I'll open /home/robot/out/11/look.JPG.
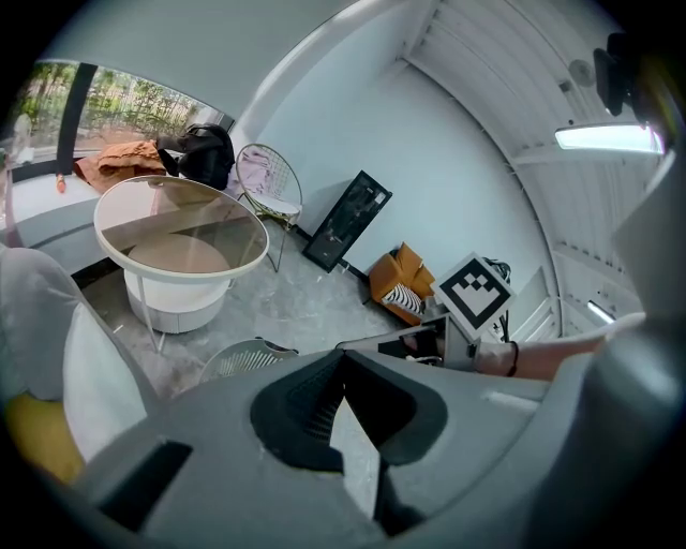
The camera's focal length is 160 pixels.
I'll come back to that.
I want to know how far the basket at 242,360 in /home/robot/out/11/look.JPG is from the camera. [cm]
42.7 cm
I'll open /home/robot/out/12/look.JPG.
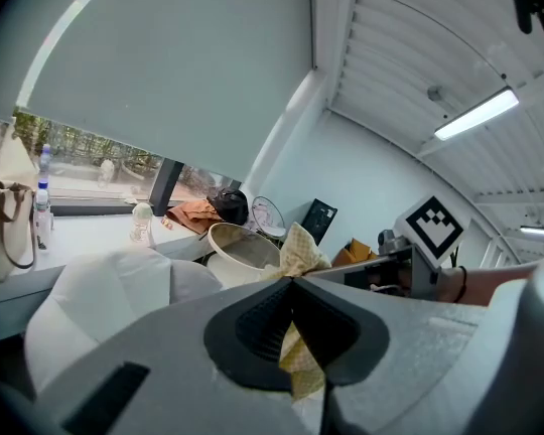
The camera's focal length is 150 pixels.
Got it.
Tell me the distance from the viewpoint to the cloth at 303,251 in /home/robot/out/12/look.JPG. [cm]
19.5 cm
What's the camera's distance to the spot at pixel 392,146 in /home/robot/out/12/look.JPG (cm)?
217.8 cm
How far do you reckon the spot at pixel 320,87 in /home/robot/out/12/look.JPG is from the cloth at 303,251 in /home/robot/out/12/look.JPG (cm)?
223.0 cm
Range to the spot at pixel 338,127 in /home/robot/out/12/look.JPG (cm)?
237.9 cm
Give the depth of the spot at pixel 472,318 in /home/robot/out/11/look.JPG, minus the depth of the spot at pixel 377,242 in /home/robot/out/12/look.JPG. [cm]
-228.6 cm
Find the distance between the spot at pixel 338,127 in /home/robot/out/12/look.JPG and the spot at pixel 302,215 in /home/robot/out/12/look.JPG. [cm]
181.7 cm
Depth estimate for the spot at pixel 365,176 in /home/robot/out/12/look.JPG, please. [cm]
236.0 cm
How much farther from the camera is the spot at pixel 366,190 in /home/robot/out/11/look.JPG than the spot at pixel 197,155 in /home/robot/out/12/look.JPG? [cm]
53.6 cm
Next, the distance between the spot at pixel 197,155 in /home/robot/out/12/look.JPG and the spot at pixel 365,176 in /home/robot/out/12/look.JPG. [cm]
261.3 cm
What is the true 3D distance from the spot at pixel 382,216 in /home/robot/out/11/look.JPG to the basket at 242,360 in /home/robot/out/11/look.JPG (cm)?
195.5 cm
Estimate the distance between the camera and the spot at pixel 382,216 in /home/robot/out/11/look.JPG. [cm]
191.9 cm
